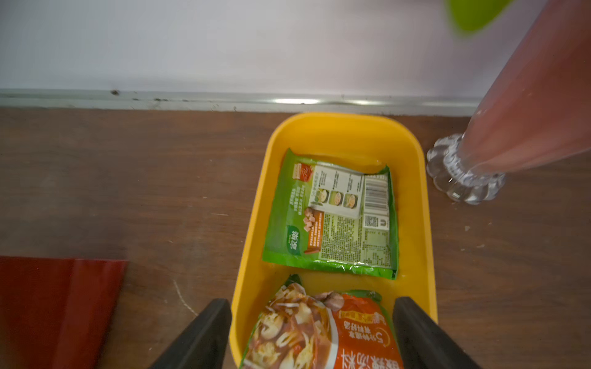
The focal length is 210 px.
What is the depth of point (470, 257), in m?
0.238
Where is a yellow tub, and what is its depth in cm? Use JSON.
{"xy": [364, 142], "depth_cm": 25.7}
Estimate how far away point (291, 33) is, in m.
0.255
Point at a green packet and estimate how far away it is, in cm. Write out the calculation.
Pixel: (333, 224)
Endpoints: (328, 271), (346, 168)
Apparent size = √((346 - 328)² + (271 - 168)²) = 105 px
Actual size ≈ 11.6 cm
Distance = focal length · actual size / apparent size = 210 · 11.6 / 105 = 23.2 cm
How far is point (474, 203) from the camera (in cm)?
25.5
